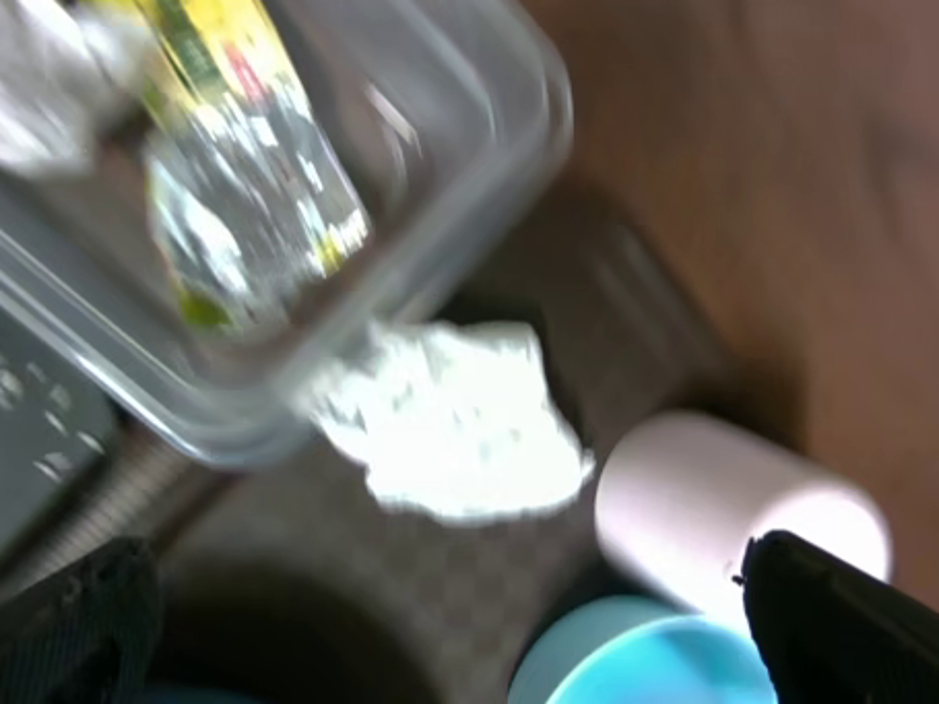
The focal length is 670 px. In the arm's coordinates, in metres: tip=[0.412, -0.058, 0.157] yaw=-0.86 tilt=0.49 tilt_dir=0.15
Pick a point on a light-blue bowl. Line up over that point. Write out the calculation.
Light-blue bowl: at (632, 651)
Spot straight below the gripper: (327, 409)
Gap right in the image ≈ 0.114 m
Gap up in the image ≈ -0.094 m
Image right, in the arm's axes = (cos(yaw), sin(yaw)) = (cos(-0.86), sin(-0.86)) = (0.652, -0.758)
Image up, in the arm's axes = (-sin(yaw), cos(yaw)) = (0.758, 0.652)
Move = gap right * image right + gap up * image up = 0.114 * (0.652, -0.758) + (-0.094) * (0.758, 0.652) = (0.003, -0.148) m
New position = tip + move = (0.412, -0.058) + (0.003, -0.148) = (0.415, -0.206) m
Distance to move = sqrt(0.003^2 + (-0.148)^2) = 0.148 m
Lined up before the move (within 0.02 m)? 0.148 >= 0.02, so no
